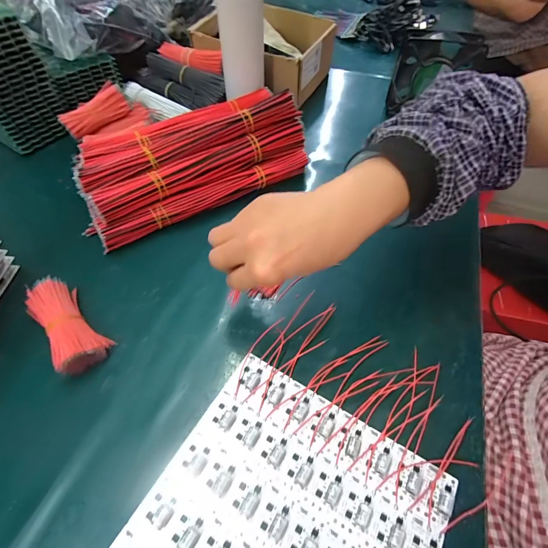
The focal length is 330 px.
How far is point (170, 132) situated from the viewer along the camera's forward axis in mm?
437

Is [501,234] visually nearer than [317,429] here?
No

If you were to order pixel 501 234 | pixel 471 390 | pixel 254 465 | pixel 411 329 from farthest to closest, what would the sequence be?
1. pixel 501 234
2. pixel 411 329
3. pixel 471 390
4. pixel 254 465

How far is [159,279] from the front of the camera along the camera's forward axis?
382 millimetres

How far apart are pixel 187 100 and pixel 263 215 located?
1.454ft

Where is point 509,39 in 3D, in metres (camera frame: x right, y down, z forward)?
(0.652, -0.649, 0.923)

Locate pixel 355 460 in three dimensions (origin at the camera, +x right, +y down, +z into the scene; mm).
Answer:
(67, 154, 276)

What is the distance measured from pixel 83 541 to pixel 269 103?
484mm

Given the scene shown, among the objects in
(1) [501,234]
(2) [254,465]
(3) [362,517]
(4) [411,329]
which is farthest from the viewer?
(1) [501,234]

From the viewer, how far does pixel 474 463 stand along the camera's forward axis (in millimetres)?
271

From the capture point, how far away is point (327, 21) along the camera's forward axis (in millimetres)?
611

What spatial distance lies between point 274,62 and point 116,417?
1.832ft

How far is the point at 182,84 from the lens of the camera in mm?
583

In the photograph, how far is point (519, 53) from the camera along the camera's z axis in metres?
0.944

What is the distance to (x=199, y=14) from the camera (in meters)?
0.733

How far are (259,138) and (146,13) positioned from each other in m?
0.486

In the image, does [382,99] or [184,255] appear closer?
[184,255]

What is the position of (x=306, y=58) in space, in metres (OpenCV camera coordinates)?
(0.056, -0.366, 0.567)

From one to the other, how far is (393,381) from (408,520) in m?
0.106

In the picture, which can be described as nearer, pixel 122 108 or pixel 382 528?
pixel 382 528

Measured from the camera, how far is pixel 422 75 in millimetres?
529

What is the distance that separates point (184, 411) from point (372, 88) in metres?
0.653

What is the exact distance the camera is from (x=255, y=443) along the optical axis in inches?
11.12
